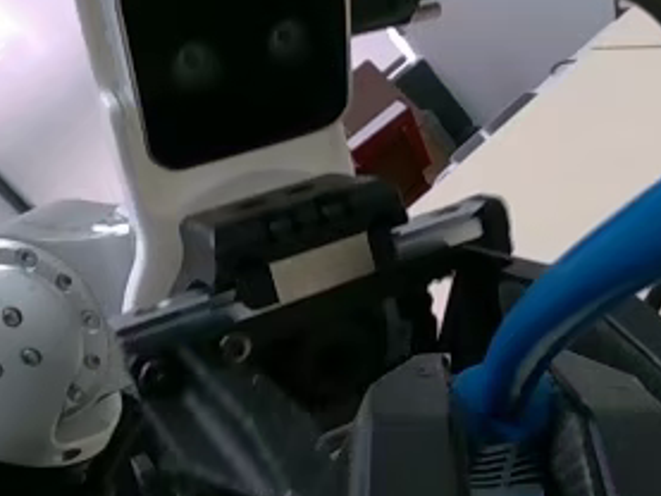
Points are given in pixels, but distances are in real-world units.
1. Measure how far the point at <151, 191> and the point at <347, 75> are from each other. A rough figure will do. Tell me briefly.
Best guess: 4 cm.
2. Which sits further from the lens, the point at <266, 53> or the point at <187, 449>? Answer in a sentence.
The point at <266, 53> is further away.
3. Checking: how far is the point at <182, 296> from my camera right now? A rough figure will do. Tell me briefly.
Approximately 17 cm.
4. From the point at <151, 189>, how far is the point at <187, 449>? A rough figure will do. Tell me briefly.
Estimated: 6 cm.
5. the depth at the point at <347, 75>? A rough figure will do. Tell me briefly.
Close to 18 cm.
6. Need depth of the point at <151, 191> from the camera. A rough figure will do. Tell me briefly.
Estimated at 18 cm.
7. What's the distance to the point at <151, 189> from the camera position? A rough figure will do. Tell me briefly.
Estimated at 18 cm.
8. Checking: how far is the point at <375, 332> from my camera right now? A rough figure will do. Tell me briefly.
Maybe 17 cm.
